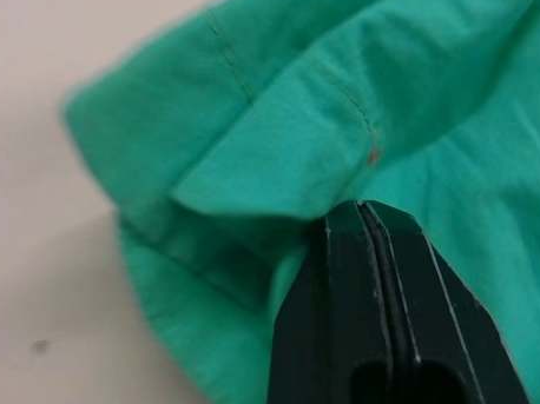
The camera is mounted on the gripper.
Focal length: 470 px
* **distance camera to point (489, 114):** 4.1 inches
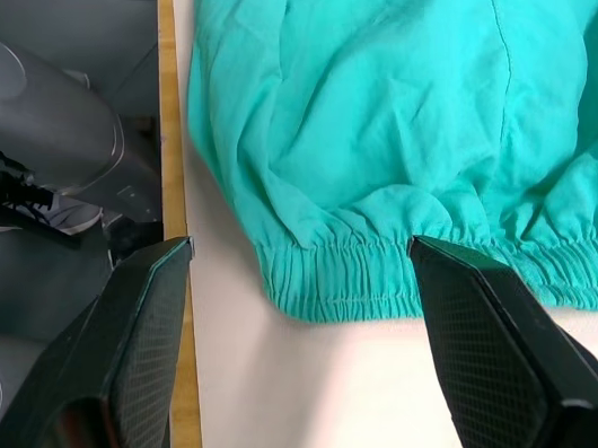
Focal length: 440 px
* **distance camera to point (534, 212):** 6.4 inches
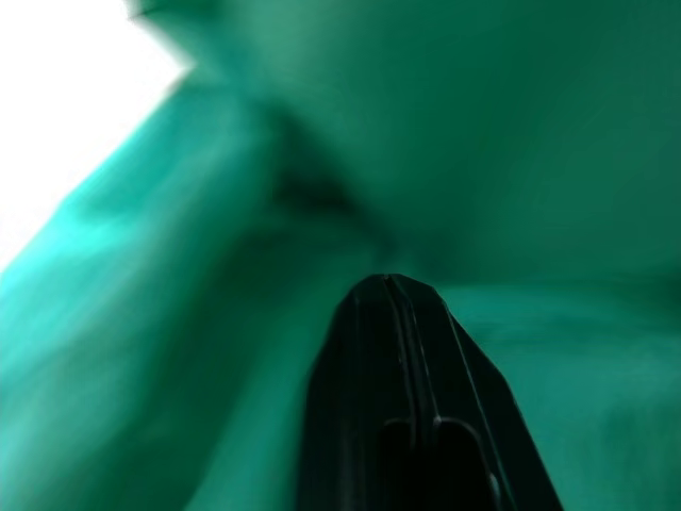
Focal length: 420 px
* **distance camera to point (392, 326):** 2.8 inches
